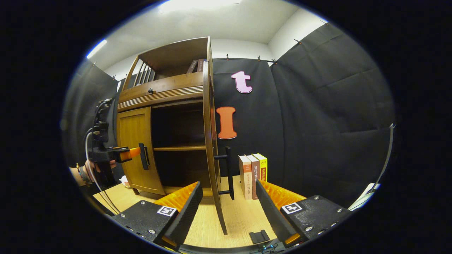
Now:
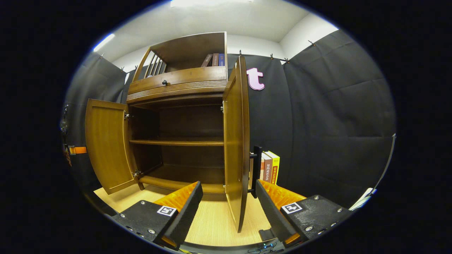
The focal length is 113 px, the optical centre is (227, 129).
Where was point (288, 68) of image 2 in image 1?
[276, 69]
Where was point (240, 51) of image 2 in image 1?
[227, 55]
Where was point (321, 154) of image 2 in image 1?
[314, 153]
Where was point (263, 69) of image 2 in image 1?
[250, 72]
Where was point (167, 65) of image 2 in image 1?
[156, 73]
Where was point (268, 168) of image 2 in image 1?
[256, 170]
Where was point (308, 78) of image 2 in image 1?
[295, 78]
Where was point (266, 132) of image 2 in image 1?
[256, 134]
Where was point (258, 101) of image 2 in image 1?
[246, 104]
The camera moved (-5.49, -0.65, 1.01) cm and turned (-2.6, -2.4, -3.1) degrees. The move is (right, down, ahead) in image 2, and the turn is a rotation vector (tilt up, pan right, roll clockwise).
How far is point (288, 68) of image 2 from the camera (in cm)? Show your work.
Same point in image 1: (276, 69)
Lens distortion: too large to triangulate
Depth ≈ 104.0 cm
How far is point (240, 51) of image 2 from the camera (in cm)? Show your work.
Same point in image 1: (227, 55)
Lens distortion: too large to triangulate
Depth ≈ 112.0 cm
